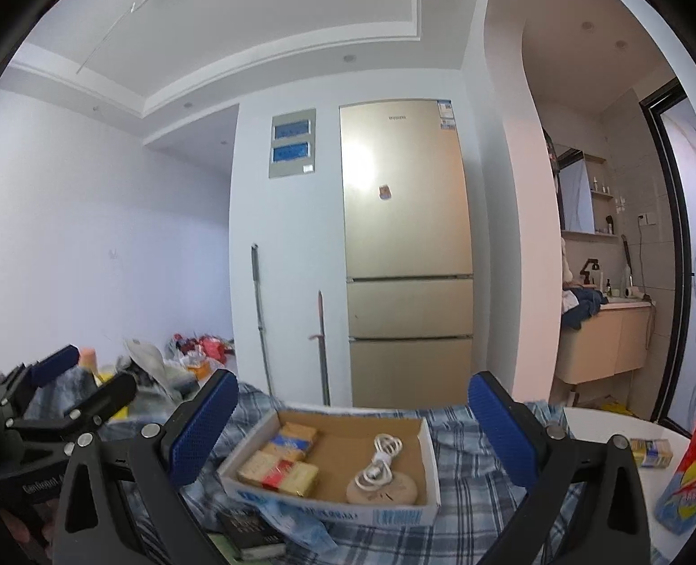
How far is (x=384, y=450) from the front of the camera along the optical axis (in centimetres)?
32.5

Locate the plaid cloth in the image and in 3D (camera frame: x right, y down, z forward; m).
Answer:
(477,500), at (0.151, 0.252, 0.218)

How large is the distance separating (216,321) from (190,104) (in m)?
2.659

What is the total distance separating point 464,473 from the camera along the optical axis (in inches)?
10.88

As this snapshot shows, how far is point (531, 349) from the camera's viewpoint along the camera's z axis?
1066 millimetres

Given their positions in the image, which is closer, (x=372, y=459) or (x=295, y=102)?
(x=372, y=459)

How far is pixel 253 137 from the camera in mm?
1766

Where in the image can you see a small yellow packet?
(651,453)

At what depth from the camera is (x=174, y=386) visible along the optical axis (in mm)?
479

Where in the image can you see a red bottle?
(687, 481)

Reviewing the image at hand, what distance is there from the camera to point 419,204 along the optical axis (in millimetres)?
1074

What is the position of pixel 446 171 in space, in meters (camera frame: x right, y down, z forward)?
(0.412, -0.470, 1.045)

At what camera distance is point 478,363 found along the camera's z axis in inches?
60.82

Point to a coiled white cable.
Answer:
(378, 460)

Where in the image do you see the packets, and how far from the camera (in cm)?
(280, 460), 29.5 cm

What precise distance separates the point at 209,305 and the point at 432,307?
10.047 ft

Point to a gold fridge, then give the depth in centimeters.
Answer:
[406, 243], 109.1 centimeters

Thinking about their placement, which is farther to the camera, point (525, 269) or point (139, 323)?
point (139, 323)

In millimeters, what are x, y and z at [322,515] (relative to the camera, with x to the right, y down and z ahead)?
(-27, 241, 210)

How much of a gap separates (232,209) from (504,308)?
186.3 centimetres

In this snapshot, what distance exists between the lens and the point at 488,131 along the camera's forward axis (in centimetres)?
126.1

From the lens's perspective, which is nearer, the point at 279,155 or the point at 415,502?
the point at 415,502

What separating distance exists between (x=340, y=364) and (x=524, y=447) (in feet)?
5.619
